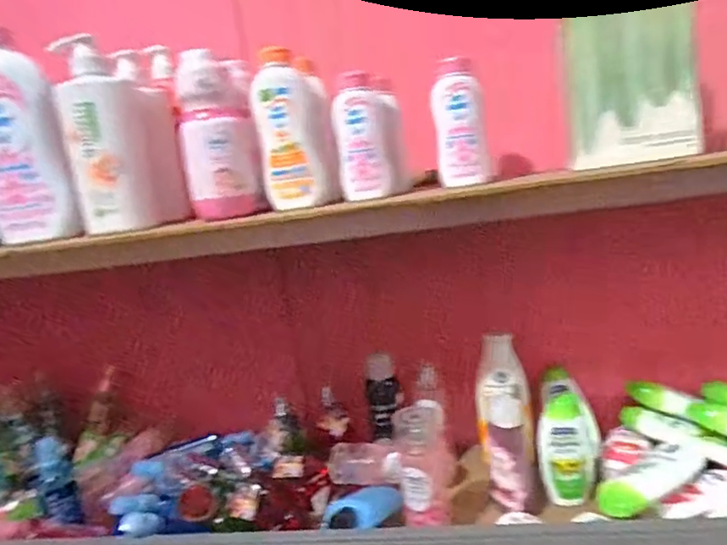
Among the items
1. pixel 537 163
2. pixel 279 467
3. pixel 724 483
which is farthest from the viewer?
pixel 537 163

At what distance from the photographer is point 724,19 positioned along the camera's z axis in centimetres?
72.2

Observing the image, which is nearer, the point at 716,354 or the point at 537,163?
the point at 716,354

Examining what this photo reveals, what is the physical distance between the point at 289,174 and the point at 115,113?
18.8 centimetres

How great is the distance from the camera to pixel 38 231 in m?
0.691

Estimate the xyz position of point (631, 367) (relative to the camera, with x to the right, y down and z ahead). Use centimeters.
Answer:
(39.3, 13.9, 82.4)

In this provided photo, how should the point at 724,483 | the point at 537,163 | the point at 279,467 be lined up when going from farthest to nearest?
the point at 537,163, the point at 279,467, the point at 724,483

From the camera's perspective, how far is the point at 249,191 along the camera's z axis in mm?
592

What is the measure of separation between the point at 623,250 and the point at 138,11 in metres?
0.883

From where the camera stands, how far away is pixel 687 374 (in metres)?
0.798

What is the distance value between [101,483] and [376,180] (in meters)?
0.515

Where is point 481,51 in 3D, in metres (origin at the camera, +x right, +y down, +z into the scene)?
(0.189, -0.355, 0.914)

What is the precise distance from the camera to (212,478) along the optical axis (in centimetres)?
65.9

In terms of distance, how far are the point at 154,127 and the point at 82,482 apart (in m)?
0.440

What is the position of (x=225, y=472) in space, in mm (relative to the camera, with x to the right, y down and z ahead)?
(-157, 229, 668)

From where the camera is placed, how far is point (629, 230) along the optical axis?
79.5 centimetres

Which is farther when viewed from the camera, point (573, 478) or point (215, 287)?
point (215, 287)

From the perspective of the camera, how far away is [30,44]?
63.5cm

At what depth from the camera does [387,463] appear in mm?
649

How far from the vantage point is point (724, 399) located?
652 mm

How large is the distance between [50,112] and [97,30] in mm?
382

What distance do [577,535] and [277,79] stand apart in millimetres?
504

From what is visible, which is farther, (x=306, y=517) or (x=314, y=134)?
(x=306, y=517)
